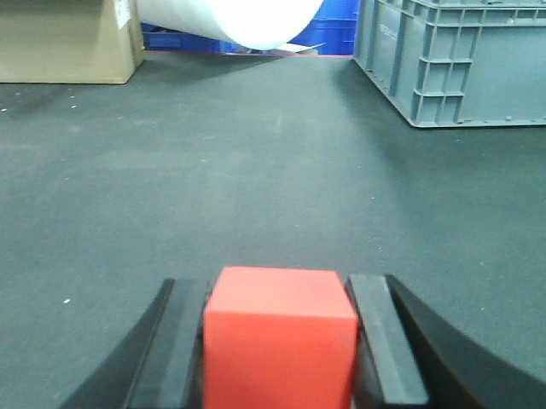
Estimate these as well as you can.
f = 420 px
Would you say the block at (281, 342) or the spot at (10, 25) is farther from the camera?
the spot at (10, 25)
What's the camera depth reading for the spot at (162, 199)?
60.8 cm
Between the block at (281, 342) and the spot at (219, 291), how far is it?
1.8 cm
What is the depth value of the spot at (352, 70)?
114.1 cm
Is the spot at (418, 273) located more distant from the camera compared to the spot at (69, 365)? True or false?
true
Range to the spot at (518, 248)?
51.2 cm
